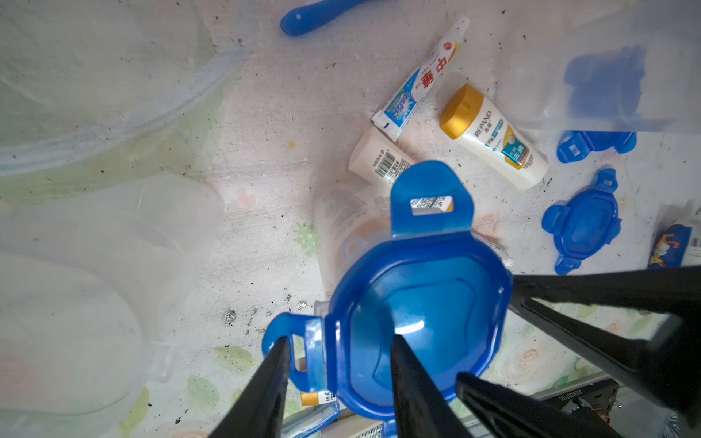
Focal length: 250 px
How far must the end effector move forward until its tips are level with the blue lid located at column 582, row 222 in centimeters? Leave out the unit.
20
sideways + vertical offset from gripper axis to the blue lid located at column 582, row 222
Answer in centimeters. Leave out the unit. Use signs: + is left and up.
(-29, -6)
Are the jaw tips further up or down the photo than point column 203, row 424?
up
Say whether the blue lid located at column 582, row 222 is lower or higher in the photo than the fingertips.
higher
